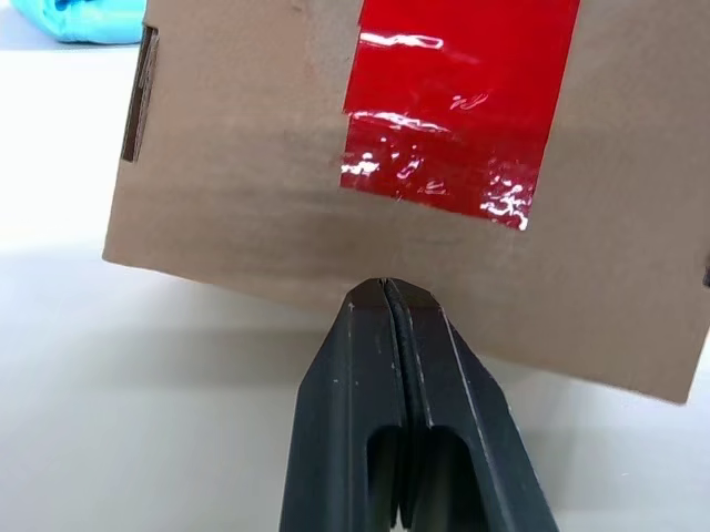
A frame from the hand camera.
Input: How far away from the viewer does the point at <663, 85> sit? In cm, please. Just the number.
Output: 9.2
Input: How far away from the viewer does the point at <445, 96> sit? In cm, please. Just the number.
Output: 9.5
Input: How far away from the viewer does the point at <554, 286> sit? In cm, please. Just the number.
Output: 9.6
